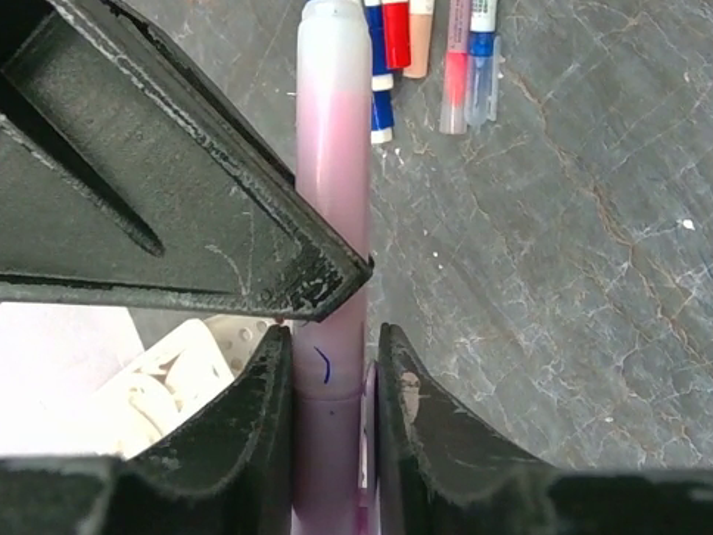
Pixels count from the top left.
Can you tell how far the point at 83,211 is from the camera? Use cm. No need to be exact. Format: JSON Answer: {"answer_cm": 12}
Checking: how far is the point at 426,36 from my camera right now? Use cm. No need to be exact. Format: JSON Answer: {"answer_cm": 31}
Report the depth value at the point at 480,152. Use cm. No need to be exact. Format: JSON Answer: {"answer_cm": 32}
Nearer to camera: the point at 623,96, or the point at 435,398? Format: JSON Answer: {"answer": "point at 435,398"}
Range to the point at 264,398? Use cm. No need to be exact. Format: JSON Answer: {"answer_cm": 10}
distance the point at 83,211 and the point at 435,398
Use cm. No need to be exact. Format: JSON Answer: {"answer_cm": 7}
is the camera less than 19 centimetres away from the point at 650,233
Format: JSON Answer: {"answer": false}
